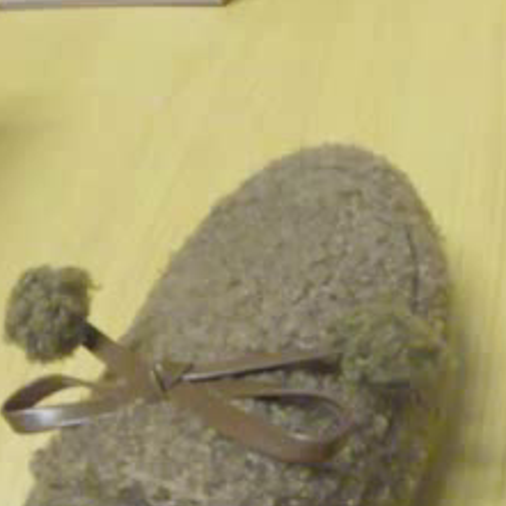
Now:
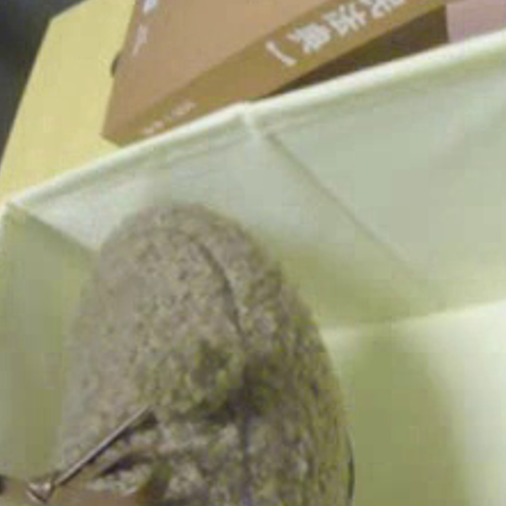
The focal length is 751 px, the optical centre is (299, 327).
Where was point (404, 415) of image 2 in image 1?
out of view
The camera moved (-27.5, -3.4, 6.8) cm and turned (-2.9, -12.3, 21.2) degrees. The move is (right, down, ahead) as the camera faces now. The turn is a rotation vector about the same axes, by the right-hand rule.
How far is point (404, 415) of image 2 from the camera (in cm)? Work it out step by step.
In image 1: out of view, so can't triangulate
Depth by eye ≈ 29.4 cm
